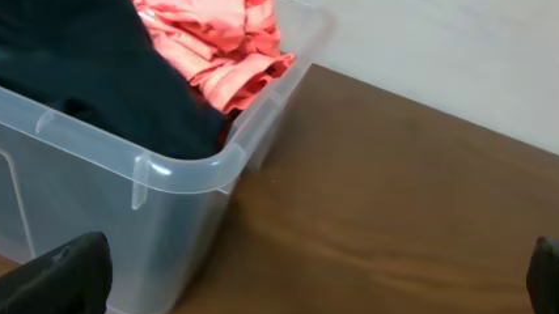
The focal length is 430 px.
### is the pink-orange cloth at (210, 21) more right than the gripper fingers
Nope

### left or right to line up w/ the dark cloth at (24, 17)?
left

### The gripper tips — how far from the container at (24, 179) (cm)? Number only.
16.9

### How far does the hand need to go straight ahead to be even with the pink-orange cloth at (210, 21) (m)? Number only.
0.252

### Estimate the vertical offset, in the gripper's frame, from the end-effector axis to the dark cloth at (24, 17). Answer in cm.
up: 2.1

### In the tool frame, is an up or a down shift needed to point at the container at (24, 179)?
down

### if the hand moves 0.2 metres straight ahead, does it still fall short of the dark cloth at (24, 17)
Nope

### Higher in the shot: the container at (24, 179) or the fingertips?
The container at (24, 179)

